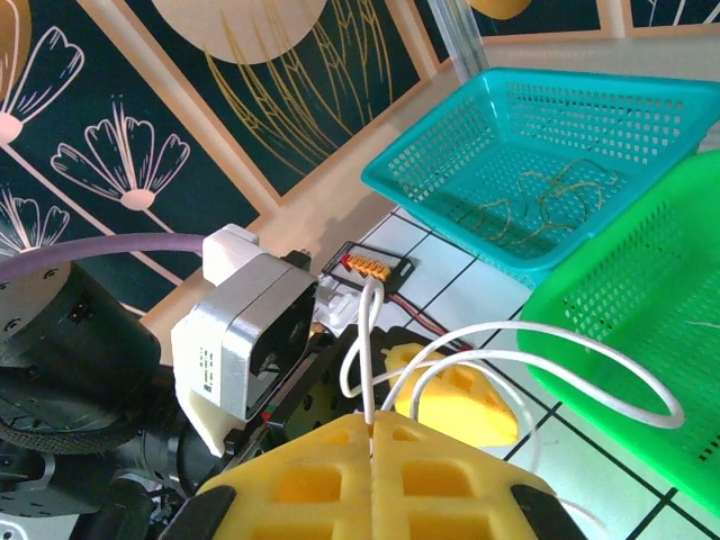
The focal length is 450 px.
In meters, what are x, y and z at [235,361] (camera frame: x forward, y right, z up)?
(0.140, -0.039, -0.027)

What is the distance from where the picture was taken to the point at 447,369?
0.646ft

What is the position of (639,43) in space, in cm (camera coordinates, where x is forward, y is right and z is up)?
(52.3, 33.3, 27.5)

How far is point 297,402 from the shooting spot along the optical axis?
18.0 centimetres

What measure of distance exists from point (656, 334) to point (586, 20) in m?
0.413

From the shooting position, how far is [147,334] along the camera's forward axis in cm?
21.3

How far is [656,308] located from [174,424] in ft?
1.321

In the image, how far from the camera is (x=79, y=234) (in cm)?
59.3

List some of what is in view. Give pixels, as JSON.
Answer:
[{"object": "white cable", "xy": [538, 327]}]

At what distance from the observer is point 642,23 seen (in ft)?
1.657

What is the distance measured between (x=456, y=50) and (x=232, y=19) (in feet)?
1.203

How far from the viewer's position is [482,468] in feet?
0.221

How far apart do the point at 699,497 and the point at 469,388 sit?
5.89 inches

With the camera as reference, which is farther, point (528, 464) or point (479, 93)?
point (479, 93)

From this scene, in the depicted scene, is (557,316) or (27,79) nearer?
(557,316)

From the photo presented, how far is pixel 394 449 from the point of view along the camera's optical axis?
0.244ft

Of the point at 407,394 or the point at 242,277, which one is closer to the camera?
the point at 242,277

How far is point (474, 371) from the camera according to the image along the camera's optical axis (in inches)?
7.87
